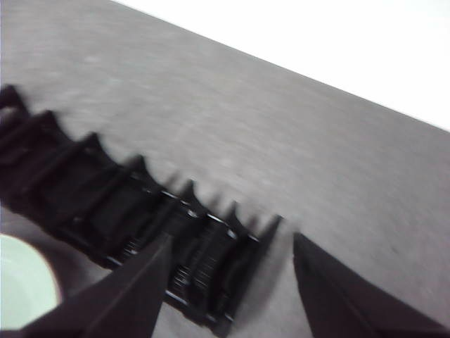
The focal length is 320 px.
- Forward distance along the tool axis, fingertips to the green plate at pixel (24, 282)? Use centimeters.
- 16.7 centimeters from the fingertips.
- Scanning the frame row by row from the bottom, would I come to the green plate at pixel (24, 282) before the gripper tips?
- Yes.
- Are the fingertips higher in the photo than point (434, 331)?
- Yes.
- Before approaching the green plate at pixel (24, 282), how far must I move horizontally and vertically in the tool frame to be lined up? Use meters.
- The in-plane displacement from the gripper axis to the green plate at pixel (24, 282) amounts to 0.220 meters left and 0.164 meters down.
